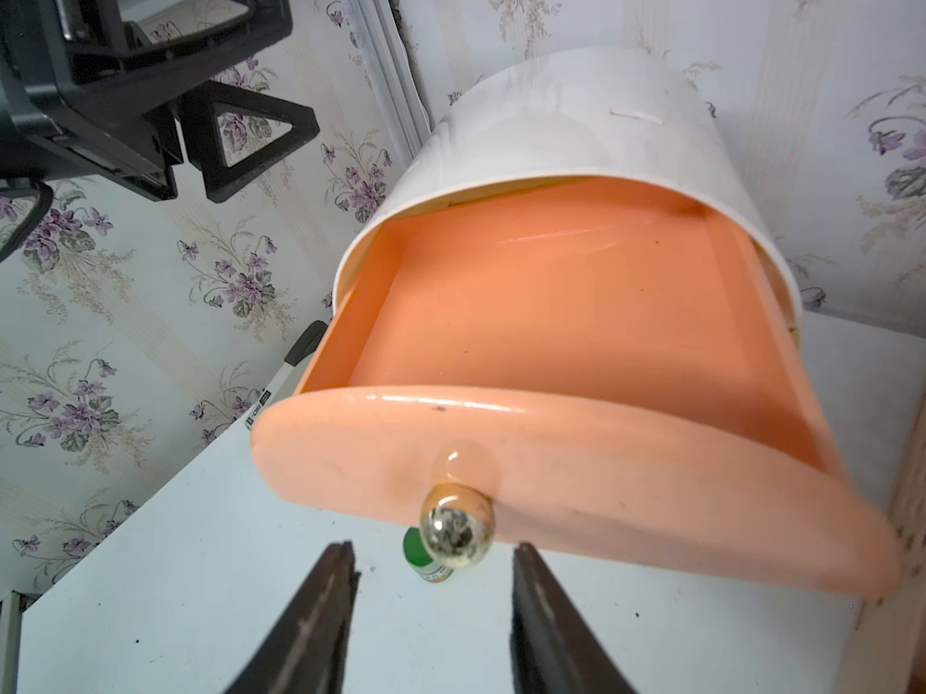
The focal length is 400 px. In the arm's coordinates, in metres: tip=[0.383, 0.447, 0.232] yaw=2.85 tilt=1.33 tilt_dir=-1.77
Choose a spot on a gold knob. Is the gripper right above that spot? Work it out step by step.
Gold knob: pixel (457, 532)
Where the gripper would land: below the image
Gap right in the image ≈ 0.004 m
Gap up in the image ≈ 0.014 m
Image right, in the arm's axes = (cos(yaw), sin(yaw)) = (cos(2.85), sin(2.85)) = (-0.958, 0.287)
Image up, in the arm's axes = (-sin(yaw), cos(yaw)) = (-0.287, -0.958)
Move = gap right × image right + gap up × image up = 0.004 × (-0.958, 0.287) + 0.014 × (-0.287, -0.958) = (-0.008, -0.012) m
New position = tip + move = (0.383, 0.447) + (-0.008, -0.012) = (0.375, 0.435) m
Distance to move = √((-0.008)² + (-0.012)²) = 0.014 m
Lined up (within 0.02 m)? 0.014 < 0.02, so yes
